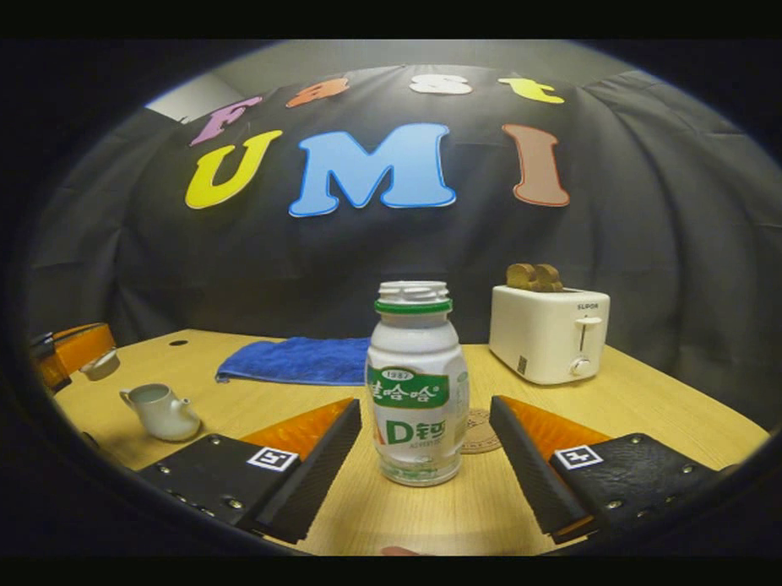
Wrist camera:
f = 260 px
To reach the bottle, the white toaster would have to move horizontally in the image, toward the left.
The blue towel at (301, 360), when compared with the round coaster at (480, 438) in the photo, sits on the left.
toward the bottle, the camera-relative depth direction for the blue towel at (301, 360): closer
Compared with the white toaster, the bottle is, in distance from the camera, closer.
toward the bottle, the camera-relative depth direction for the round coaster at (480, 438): closer
